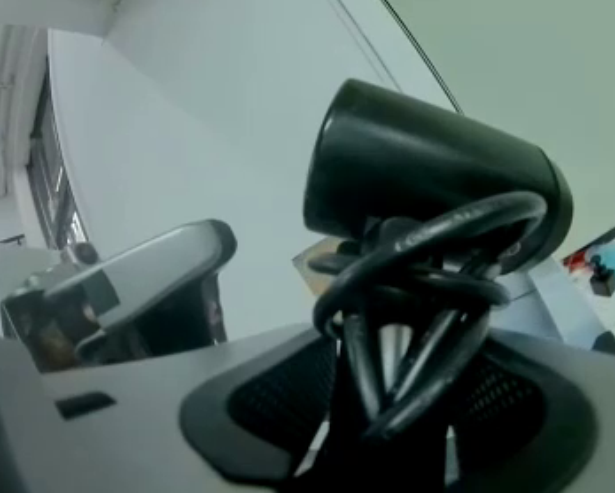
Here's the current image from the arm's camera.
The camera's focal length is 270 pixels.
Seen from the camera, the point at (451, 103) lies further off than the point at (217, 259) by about 37.1 centimeters.
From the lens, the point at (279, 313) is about 109.4 centimeters away.
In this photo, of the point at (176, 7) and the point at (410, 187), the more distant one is the point at (176, 7).
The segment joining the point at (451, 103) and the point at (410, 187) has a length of 60.8 centimeters.
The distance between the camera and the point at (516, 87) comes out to 54.3 centimeters.
